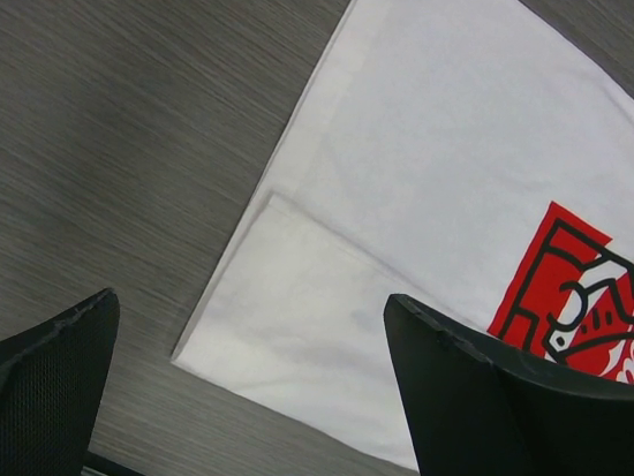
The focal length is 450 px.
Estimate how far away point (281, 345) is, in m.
0.33
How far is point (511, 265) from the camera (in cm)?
36.4
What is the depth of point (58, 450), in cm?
10.2
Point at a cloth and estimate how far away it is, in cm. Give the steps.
Position in the image: (453, 133)
Edge pixels: (340, 439), (548, 26)
Size in the image = √((548 - 340)² + (439 - 26)²) = 462 px
Actual size ≈ 36.4 cm
Distance = focal length · actual size / size in the image = 450 · 36.4 / 462 = 35.5 cm
